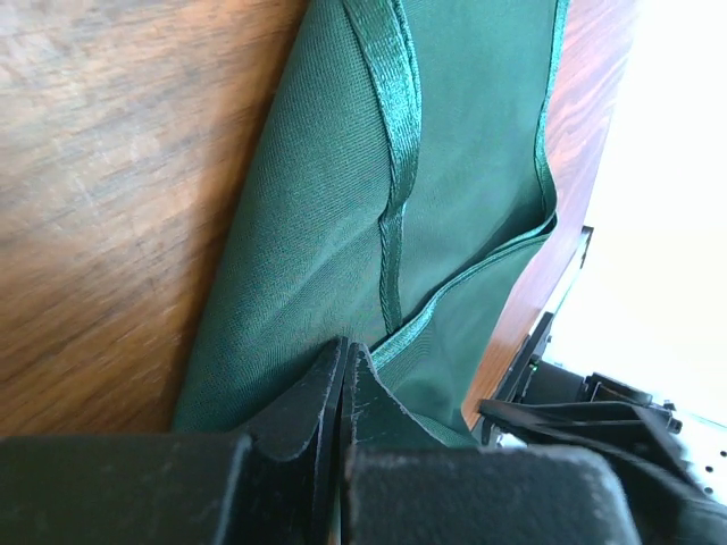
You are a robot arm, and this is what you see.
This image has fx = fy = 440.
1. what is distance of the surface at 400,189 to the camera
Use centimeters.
It's roughly 13.4 centimeters from the lens.
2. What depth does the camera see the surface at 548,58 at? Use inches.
I'd estimate 8.6 inches.
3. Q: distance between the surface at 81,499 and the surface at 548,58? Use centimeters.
That's roughly 25.1 centimeters.
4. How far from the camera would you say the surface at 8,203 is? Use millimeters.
Looks like 63 millimeters.
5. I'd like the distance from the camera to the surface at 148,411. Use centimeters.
It's about 9.6 centimeters away.
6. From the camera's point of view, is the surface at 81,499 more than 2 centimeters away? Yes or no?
Yes
